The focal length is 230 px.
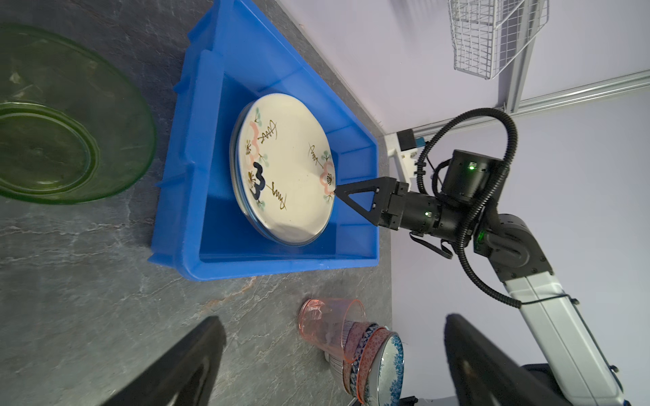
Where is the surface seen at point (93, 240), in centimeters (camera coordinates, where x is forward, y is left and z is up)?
(18.9, 19.5, -3.2)

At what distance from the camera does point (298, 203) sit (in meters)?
0.350

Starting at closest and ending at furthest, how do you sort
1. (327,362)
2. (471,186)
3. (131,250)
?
(131,250), (471,186), (327,362)

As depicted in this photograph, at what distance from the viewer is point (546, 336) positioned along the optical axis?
0.305 metres

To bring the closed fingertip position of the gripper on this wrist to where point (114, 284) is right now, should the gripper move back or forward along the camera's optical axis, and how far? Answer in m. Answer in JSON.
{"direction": "forward", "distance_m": 0.104}

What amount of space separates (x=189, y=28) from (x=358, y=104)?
0.518 metres

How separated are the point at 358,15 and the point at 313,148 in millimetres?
288

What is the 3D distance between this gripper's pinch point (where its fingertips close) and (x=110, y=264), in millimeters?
214

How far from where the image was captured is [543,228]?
636 millimetres

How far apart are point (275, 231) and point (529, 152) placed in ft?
2.606

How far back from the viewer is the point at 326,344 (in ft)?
1.124

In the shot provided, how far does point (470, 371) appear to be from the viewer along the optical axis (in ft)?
0.272

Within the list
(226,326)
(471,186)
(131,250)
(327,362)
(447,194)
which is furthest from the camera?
(327,362)

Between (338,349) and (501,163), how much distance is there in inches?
12.81

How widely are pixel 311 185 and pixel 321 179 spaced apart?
0.027 metres

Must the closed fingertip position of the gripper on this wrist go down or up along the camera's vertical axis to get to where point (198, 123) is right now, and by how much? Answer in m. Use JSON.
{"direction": "up", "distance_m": 0.104}

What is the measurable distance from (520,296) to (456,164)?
187 millimetres

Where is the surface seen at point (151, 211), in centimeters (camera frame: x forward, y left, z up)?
(22.5, 17.4, -1.1)

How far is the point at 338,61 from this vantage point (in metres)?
0.563

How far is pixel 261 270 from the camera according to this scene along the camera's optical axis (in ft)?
0.686

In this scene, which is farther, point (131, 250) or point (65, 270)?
point (131, 250)

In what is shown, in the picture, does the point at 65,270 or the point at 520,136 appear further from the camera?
the point at 520,136

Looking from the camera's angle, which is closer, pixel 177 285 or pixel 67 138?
pixel 67 138

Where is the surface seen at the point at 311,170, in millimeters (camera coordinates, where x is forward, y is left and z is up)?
(387, 29, 47)

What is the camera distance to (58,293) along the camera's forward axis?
0.172 m

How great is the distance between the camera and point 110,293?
0.639 feet

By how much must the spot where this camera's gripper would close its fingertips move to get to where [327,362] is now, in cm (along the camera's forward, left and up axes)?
(34.8, 0.3, -24.3)
